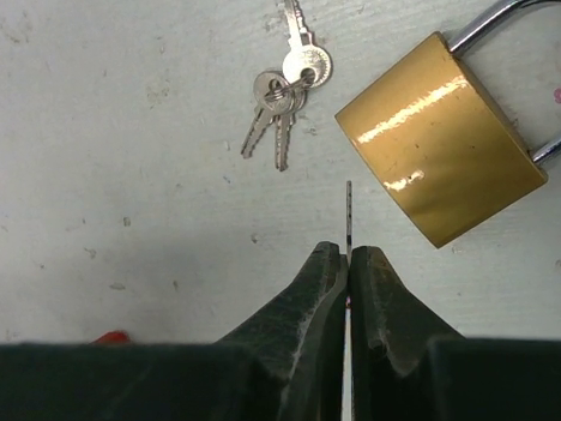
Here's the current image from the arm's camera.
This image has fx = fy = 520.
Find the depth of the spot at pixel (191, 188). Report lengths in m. ~0.263 m
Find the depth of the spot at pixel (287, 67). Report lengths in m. ~0.213 m
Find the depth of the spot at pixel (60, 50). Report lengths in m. ~0.268 m
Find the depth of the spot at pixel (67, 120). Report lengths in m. ~0.283 m
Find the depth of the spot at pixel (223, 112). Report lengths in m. ~0.238 m
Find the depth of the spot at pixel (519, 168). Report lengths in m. ~0.172 m
